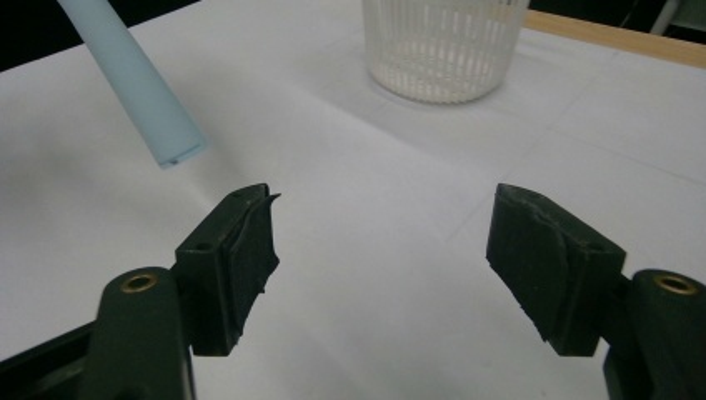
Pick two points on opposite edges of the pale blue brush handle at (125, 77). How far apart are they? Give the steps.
Real span: about 2.4 cm
Endpoints: (112, 86), (150, 62)
Apparent span = sqrt((150 - 112)^2 + (86 - 62)^2) = 45 px
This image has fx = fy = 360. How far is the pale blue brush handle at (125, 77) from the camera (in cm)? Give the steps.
Depth = focal length * real span / apparent span = 360 * 2.4 / 45 = 19.2 cm
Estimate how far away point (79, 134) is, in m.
0.31
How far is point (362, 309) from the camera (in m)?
0.18
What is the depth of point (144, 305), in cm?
6.1
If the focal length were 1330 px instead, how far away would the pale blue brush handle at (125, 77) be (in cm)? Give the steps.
Depth = focal length * real span / apparent span = 1330 * 2.4 / 45 = 70.9 cm
